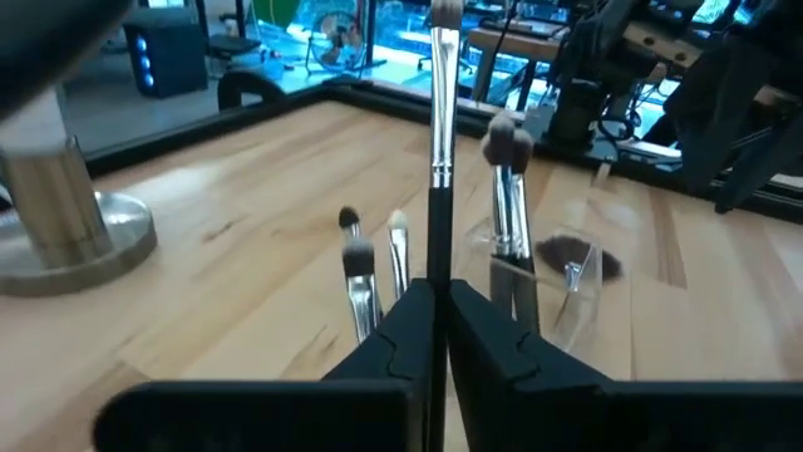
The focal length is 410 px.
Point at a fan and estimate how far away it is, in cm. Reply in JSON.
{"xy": [335, 48], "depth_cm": 411.9}
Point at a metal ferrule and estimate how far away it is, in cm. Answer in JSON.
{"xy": [444, 37], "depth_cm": 9.7}
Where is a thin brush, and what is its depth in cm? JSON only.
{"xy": [439, 201], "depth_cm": 9.9}
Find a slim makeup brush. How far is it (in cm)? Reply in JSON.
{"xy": [525, 289], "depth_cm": 21.7}
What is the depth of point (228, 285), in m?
0.267
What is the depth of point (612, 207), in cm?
43.5
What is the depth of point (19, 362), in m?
0.204
